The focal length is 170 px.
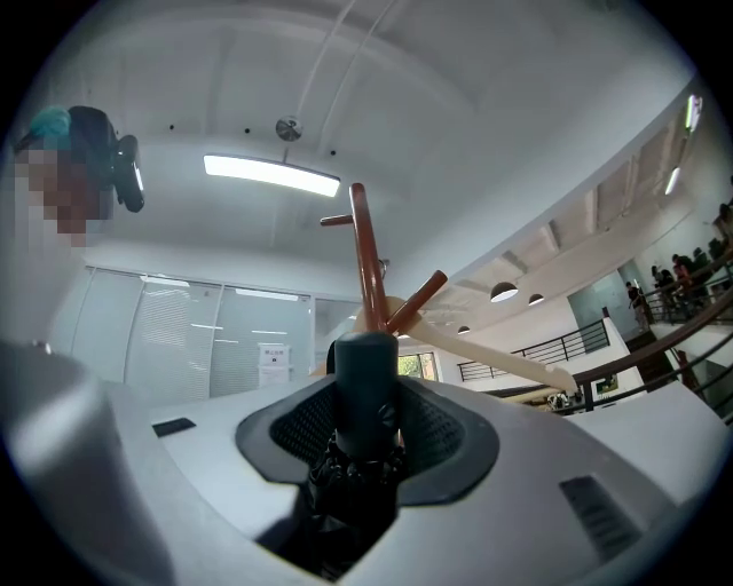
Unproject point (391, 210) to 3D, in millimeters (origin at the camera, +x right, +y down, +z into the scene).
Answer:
(332, -1248, 2446)

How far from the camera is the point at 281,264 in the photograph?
85.95 inches

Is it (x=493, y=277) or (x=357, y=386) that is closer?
(x=357, y=386)

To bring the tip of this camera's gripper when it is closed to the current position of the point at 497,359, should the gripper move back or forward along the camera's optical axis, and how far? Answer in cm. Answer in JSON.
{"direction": "forward", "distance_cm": 5.1}

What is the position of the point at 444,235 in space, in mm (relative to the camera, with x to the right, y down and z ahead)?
(836, -634, 1763)

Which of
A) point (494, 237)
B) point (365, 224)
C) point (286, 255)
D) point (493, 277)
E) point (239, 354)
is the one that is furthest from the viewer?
point (493, 277)

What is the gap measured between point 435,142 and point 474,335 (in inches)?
244.24

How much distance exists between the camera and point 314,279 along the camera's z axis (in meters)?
2.310

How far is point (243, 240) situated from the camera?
2.068 m

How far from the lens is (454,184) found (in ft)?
5.342

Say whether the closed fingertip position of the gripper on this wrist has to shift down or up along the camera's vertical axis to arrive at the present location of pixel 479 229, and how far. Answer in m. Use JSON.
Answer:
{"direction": "up", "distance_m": 0.642}

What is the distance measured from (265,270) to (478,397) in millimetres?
2448

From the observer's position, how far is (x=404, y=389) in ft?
0.303

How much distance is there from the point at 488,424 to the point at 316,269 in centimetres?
251.3

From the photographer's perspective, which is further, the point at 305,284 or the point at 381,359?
the point at 305,284

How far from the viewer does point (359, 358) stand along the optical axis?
9.0 centimetres

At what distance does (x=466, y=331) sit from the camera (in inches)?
223.05

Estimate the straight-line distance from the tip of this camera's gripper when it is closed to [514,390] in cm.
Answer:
164.7

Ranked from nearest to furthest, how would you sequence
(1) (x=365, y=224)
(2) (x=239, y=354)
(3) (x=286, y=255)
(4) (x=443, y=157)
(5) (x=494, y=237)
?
(1) (x=365, y=224) < (5) (x=494, y=237) < (2) (x=239, y=354) < (4) (x=443, y=157) < (3) (x=286, y=255)

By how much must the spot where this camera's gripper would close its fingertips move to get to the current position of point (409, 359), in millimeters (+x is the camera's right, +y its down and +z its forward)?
(1401, 2282, 5557)

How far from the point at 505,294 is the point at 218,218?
451.9 centimetres

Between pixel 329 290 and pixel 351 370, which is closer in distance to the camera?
pixel 351 370

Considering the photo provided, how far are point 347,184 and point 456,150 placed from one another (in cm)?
141.4

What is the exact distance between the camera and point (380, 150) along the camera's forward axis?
1778 mm

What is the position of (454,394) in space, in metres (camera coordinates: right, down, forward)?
(0.042, 0.051, 0.074)

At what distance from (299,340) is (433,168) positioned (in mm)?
2690

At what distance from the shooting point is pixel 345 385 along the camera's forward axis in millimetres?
94
